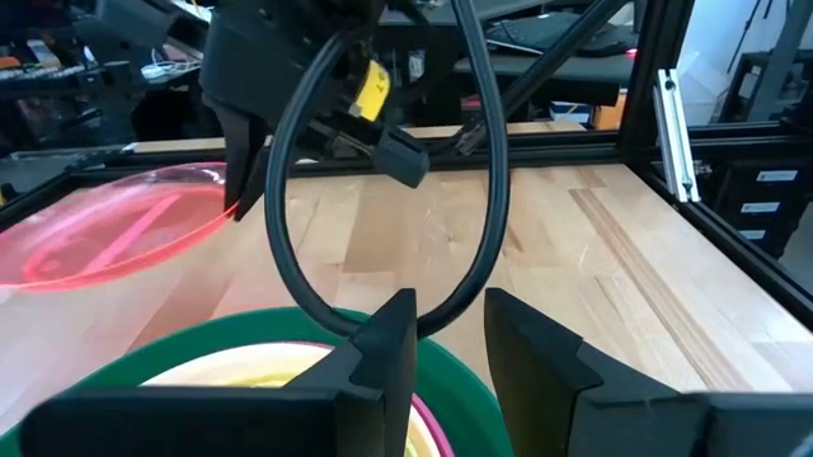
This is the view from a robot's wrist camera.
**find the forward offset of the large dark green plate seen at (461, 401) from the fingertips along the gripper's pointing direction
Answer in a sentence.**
The along-axis distance from the fingertips to the large dark green plate seen at (461, 401) works out to 7.4 cm.

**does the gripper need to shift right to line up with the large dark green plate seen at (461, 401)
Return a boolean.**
true

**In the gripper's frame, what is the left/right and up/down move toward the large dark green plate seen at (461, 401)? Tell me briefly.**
Go 1.6 cm right and 10.0 cm down.

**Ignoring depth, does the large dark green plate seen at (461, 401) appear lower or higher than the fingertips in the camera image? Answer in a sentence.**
In the camera image, the large dark green plate seen at (461, 401) appears lower than the fingertips.

